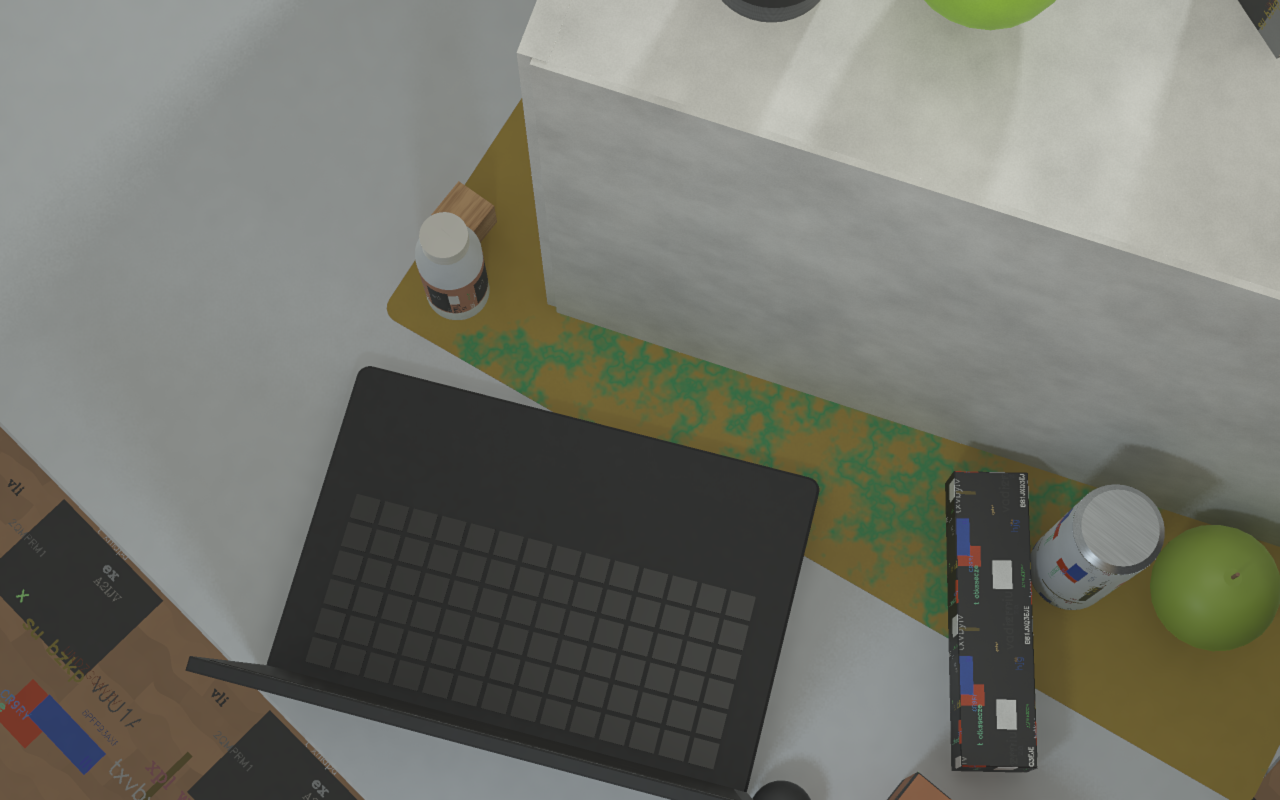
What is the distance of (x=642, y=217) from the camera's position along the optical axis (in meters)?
1.049

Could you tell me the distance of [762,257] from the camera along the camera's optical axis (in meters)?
1.046

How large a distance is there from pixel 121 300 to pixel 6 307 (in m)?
0.076

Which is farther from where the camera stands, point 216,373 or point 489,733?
point 216,373

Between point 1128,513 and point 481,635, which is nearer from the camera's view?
point 1128,513

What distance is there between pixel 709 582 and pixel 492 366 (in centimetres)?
20.4

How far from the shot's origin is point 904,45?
91.0cm

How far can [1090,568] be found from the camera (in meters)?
1.103

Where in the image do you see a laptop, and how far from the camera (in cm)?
(542, 589), 120.7 cm

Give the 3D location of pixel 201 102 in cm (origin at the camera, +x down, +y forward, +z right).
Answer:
(-20.4, 130.8, -30.1)

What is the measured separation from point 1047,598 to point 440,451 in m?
0.398

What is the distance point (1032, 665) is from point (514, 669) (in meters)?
0.320

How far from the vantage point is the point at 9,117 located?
51.35 inches

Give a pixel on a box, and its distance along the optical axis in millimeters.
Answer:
(990, 623), 1180 millimeters

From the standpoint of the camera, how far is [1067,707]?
1.202 meters

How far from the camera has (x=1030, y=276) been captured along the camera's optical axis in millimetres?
947

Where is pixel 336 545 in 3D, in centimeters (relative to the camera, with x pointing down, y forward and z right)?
(9.3, 121.4, -19.3)

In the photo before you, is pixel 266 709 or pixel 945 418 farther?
pixel 266 709

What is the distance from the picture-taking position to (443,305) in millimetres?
1240
